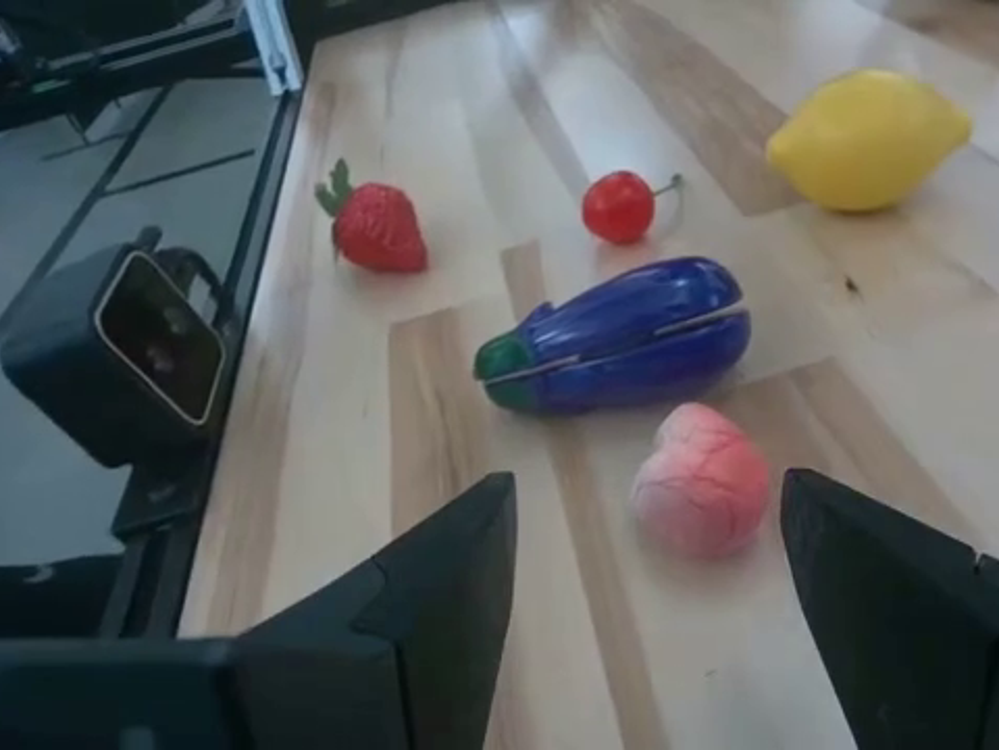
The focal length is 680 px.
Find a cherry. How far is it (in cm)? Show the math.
Location: (619, 196)
Endpoints: (598, 179), (653, 216)
Apparent span = √((653 − 598)² + (216 − 179)²) = 66 px
Physical span ≈ 2.3 cm
Distance from the camera = focal length × physical span ÷ apparent span = 680 × 2.3 ÷ 66 = 23.7 cm
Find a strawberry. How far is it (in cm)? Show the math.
Location: (373, 230)
Endpoints: (333, 231), (410, 205)
Apparent span = √((410 − 333)² + (231 − 205)²) = 81 px
Physical span ≈ 2.9 cm
Distance from the camera = focal length × physical span ÷ apparent span = 680 × 2.9 ÷ 81 = 24.3 cm
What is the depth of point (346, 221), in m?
0.244
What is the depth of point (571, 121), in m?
0.324
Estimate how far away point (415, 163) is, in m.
0.325
